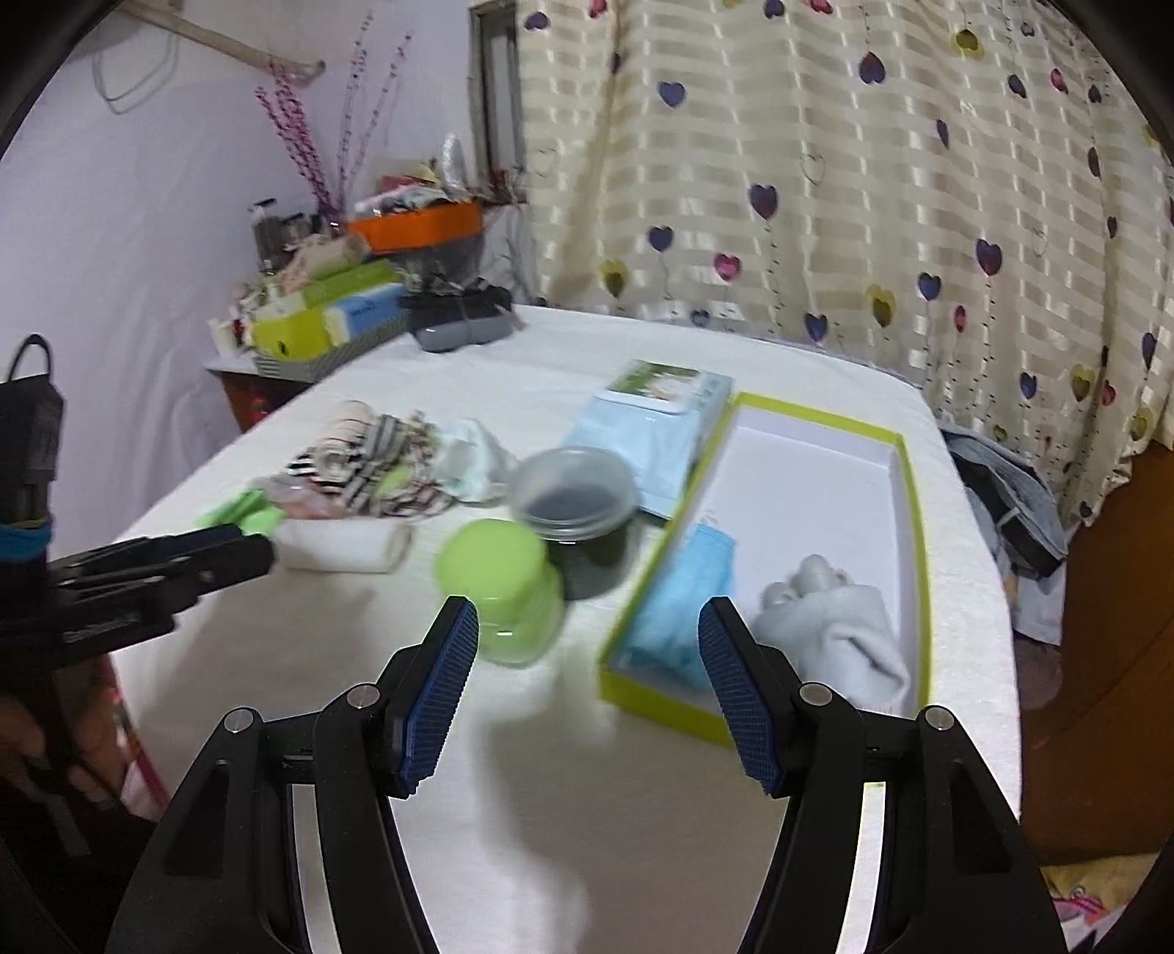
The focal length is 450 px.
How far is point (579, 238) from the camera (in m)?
0.69
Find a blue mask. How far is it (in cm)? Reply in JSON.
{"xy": [679, 595], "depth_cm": 20.1}
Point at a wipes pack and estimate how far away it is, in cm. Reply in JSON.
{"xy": [654, 419], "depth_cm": 27.6}
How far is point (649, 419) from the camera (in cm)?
27.7
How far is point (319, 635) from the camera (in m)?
0.23
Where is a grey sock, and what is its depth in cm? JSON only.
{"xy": [844, 624], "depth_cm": 15.9}
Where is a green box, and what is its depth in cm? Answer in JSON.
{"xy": [914, 514], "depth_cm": 24.1}
